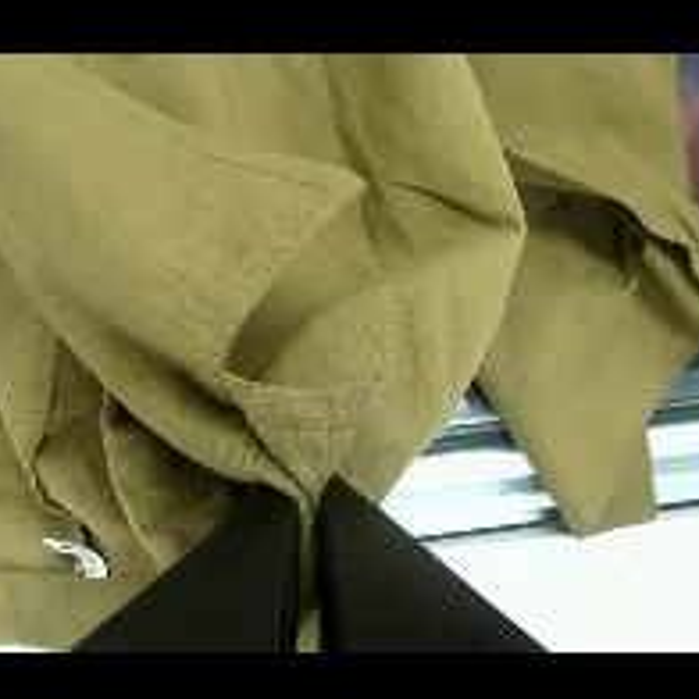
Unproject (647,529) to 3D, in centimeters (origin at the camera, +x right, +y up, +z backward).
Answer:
(14.2, -8.6, -39.5)

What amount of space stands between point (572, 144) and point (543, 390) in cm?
11.0

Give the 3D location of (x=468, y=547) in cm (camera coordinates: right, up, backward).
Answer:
(5.7, -9.4, -38.8)

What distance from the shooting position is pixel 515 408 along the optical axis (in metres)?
0.38

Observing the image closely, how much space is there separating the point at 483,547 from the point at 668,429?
0.10 meters

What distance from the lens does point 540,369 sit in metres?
0.38

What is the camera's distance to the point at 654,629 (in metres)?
0.40

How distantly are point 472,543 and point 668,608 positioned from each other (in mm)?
100

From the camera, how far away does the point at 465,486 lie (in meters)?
0.39

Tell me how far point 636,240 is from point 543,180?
0.05 metres

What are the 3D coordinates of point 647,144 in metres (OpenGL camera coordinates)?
(0.132, 0.091, -0.378)

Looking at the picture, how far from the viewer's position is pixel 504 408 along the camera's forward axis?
0.38m

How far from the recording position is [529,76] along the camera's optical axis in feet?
1.22

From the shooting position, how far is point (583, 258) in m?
0.39

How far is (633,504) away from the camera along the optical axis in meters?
0.39

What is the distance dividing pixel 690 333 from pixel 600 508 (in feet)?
0.29

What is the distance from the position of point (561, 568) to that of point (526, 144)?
197mm

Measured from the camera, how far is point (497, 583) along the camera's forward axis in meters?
0.39
